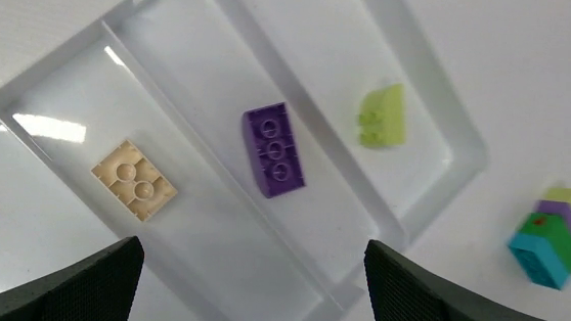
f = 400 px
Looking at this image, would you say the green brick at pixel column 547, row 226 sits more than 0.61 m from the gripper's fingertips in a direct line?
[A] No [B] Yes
[A] No
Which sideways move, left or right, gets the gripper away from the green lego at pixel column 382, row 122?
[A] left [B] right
[A] left
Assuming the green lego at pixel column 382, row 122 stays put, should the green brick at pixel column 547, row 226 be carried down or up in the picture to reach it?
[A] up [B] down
[A] up
